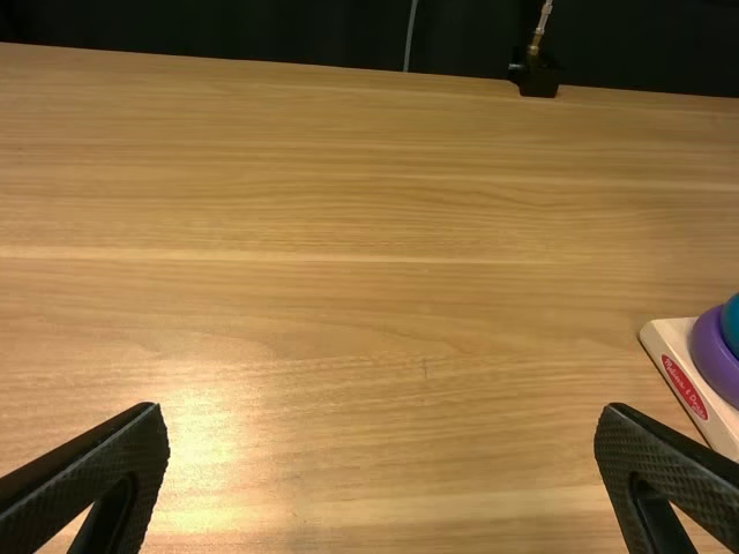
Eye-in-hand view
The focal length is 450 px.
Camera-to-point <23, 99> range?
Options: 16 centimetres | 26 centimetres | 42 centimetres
42 centimetres
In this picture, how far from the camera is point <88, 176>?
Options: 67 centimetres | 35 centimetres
35 centimetres
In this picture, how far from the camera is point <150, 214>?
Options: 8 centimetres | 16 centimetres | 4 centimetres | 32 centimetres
32 centimetres
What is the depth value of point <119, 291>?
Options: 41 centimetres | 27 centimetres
27 centimetres
